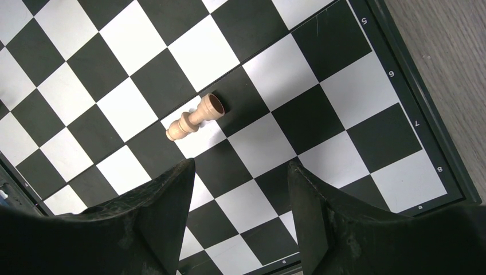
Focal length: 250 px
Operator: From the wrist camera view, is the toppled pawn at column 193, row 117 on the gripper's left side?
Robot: Yep.
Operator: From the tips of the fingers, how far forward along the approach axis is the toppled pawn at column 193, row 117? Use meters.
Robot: Around 0.032 meters.
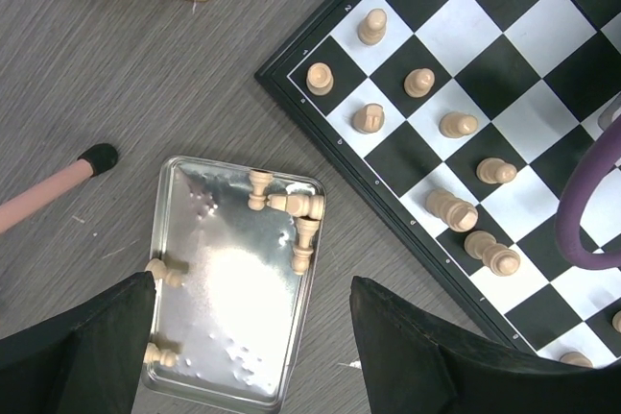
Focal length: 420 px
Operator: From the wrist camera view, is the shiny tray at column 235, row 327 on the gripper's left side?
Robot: Yep.
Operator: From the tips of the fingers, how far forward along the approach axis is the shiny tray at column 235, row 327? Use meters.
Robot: Around 0.071 meters.
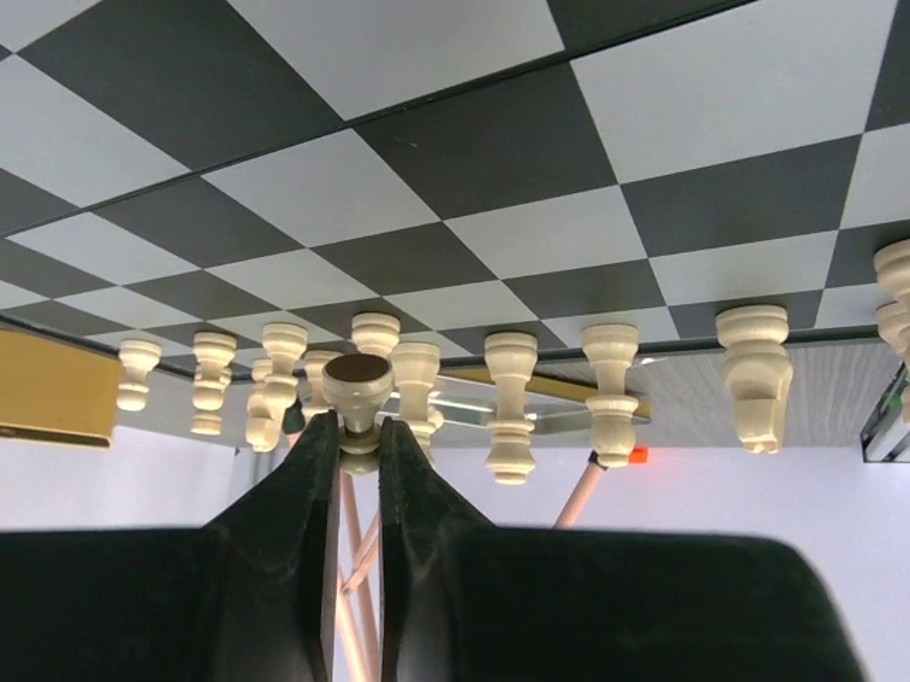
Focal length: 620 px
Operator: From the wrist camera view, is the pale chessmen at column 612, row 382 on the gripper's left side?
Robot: Nope.
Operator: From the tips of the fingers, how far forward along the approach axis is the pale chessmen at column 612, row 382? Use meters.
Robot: Around 0.028 meters.
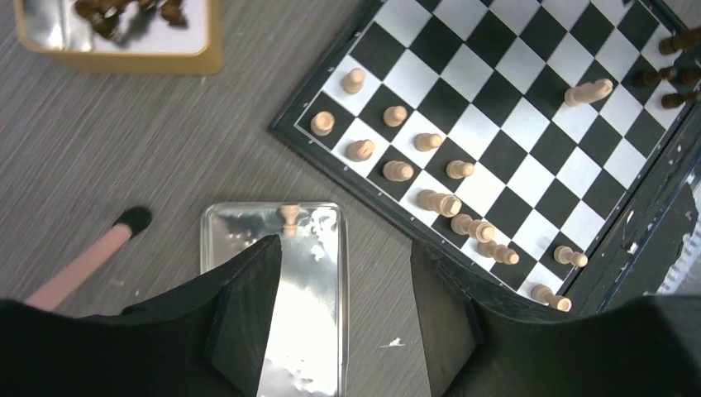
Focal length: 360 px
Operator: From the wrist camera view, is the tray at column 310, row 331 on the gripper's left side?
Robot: Yep.
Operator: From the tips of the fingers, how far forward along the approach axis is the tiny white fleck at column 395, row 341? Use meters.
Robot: Around 0.031 meters.
